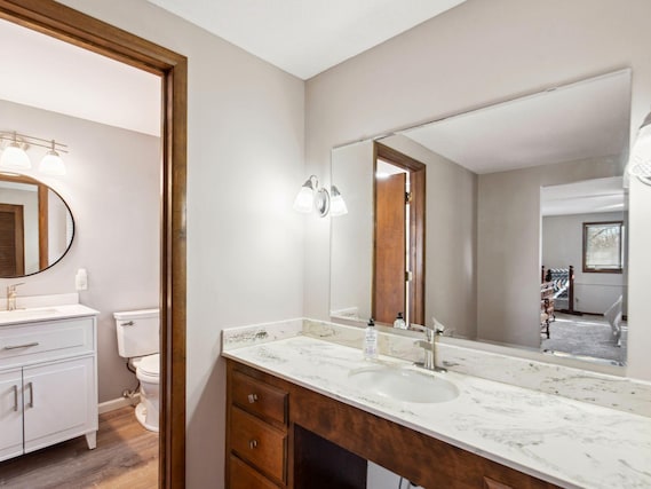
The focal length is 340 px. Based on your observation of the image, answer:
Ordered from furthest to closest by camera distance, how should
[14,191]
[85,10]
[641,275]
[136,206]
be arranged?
[136,206] → [14,191] → [85,10] → [641,275]

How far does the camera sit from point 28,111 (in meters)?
2.48

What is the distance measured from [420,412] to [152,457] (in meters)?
2.03

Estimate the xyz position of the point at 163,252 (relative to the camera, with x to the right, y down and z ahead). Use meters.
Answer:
(-0.75, 0.04, 1.57)

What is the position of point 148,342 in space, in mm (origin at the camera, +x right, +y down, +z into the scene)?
(-1489, 826, 2840)

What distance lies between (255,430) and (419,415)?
2.73ft

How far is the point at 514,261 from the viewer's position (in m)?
1.41

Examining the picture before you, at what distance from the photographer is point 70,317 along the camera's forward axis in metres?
2.18

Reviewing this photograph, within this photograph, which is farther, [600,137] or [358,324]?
[358,324]

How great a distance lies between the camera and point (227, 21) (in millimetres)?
1588

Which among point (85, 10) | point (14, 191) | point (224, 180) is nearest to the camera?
point (85, 10)

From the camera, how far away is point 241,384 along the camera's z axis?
162cm

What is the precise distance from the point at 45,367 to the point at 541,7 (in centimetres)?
313

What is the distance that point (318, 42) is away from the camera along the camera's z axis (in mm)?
1732

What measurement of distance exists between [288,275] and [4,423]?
6.11ft

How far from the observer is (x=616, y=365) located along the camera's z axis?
1128 mm

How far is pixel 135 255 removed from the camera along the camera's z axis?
3.00m

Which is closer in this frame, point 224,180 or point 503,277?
point 503,277

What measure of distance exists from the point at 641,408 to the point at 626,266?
1.44ft

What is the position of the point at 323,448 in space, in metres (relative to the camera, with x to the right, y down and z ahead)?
(-0.01, 0.89, 1.48)

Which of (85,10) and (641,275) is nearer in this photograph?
(641,275)

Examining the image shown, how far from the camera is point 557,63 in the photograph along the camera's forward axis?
123 centimetres

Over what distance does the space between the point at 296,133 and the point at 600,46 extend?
1.43 metres
